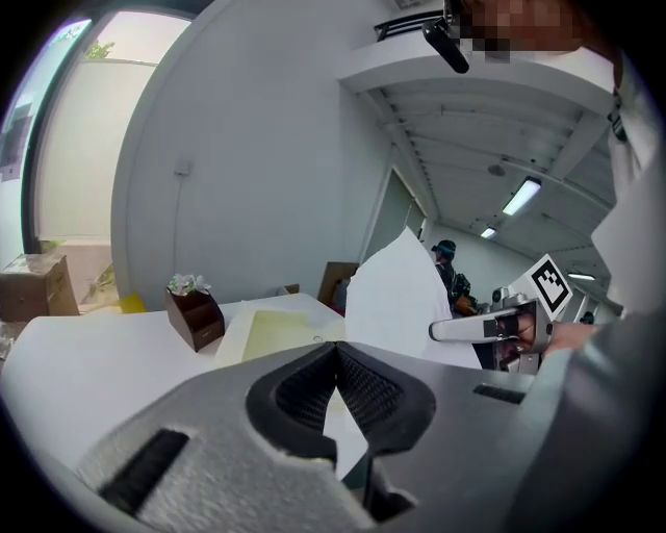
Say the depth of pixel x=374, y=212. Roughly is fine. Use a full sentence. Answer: Relative to the camera, pixel x=374, y=212 sits at a depth of 2.1 m.
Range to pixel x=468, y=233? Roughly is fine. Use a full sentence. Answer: Measured from the camera, pixel x=468, y=233 is 4.2 m away.
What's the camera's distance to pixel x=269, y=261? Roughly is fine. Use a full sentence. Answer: The z-distance from the camera to pixel x=269, y=261 is 1.2 m.
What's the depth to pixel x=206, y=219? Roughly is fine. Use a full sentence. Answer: The distance from the camera to pixel x=206, y=219 is 0.7 m.
